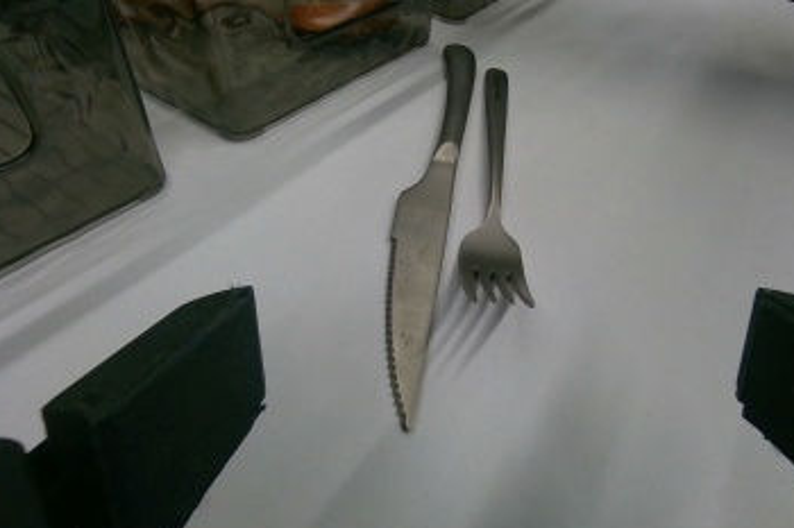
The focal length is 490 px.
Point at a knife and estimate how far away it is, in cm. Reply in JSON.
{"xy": [420, 220], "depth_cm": 18.8}
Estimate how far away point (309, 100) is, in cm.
23.0
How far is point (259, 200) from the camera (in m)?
0.187
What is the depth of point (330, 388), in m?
0.141
